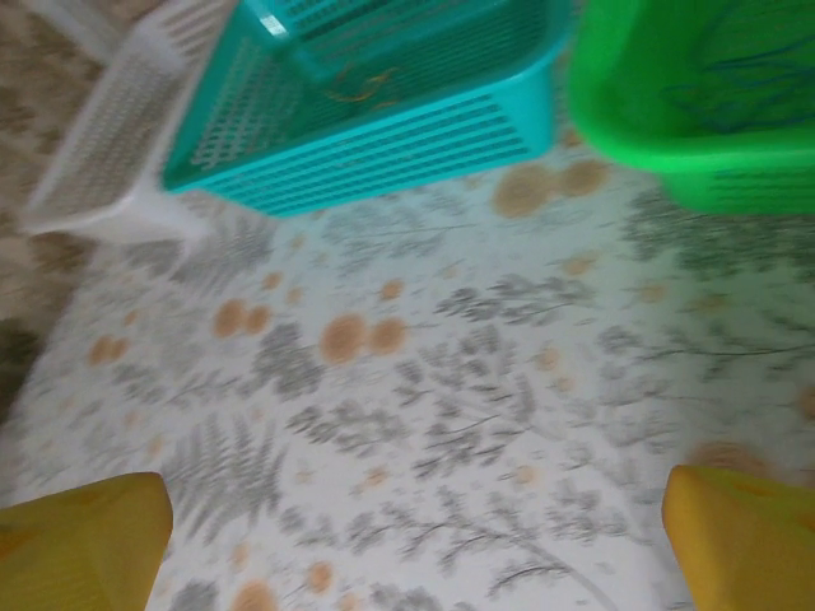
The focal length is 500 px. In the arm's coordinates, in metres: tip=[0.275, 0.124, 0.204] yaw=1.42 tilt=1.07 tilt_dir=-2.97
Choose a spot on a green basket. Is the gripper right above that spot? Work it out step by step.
Green basket: pixel (731, 152)
Spot straight below the gripper: (615, 558)
Error right in the picture: about 0.091 m
Error up in the picture: about 0.128 m
Picture right, in the arm's axes = (cos(yaw), sin(yaw)) = (cos(1.42), sin(1.42)) = (0.150, 0.989)
Picture up, in the arm's axes = (-sin(yaw), cos(yaw)) = (-0.989, 0.150)
Move = error right * picture right + error up * picture up = 0.091 * (0.150, 0.989) + 0.128 * (-0.989, 0.150) = (-0.113, 0.109) m
Goal = tip + move = (0.275, 0.124) + (-0.113, 0.109) = (0.162, 0.233) m
Length of the move = sqrt((-0.113)^2 + 0.109^2) = 0.157 m
Lined up (within 0.02 m)? 0.157 >= 0.02, so no
